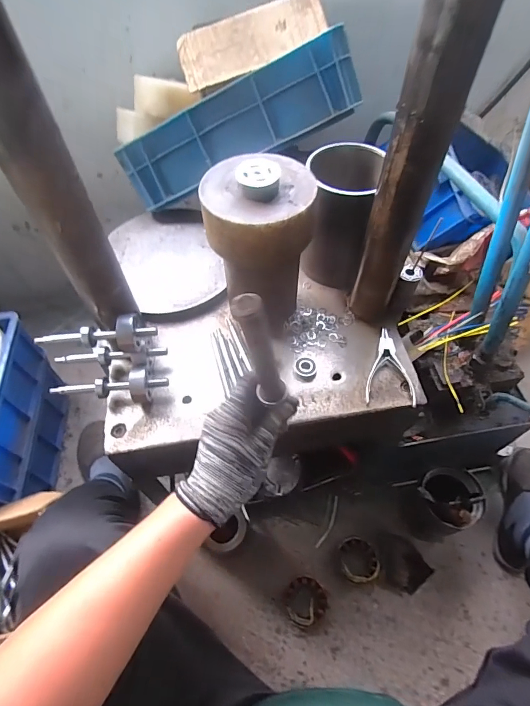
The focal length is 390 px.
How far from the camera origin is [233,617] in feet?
2.574

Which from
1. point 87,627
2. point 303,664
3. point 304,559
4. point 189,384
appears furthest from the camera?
point 304,559

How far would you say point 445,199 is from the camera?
0.754 metres

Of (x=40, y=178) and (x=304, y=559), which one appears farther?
(x=304, y=559)

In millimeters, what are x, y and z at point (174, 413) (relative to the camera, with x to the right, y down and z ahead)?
(-129, 87, 559)

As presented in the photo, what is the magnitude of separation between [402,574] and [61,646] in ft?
2.262

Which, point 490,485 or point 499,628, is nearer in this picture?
point 499,628

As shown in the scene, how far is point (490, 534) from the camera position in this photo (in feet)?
2.786

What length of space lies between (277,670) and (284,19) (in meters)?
1.147

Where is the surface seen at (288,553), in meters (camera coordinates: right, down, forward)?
(0.052, 0.438, 0.850)

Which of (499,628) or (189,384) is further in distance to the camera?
(499,628)

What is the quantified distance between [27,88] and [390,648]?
39.49 inches

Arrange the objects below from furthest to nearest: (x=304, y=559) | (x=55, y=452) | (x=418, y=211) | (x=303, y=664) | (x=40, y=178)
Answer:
1. (x=55, y=452)
2. (x=304, y=559)
3. (x=303, y=664)
4. (x=418, y=211)
5. (x=40, y=178)

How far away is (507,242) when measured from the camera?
0.556m

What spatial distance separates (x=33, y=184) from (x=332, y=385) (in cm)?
43.5

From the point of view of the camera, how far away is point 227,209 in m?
0.468

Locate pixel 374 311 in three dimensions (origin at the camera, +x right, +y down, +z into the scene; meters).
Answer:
(0.176, -0.067, 0.625)

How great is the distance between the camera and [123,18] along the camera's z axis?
0.744 m

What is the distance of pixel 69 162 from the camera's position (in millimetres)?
382

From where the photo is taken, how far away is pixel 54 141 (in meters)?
0.359

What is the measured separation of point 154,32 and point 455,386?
2.959ft

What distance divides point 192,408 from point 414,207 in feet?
1.309

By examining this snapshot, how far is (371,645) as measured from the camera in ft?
2.497
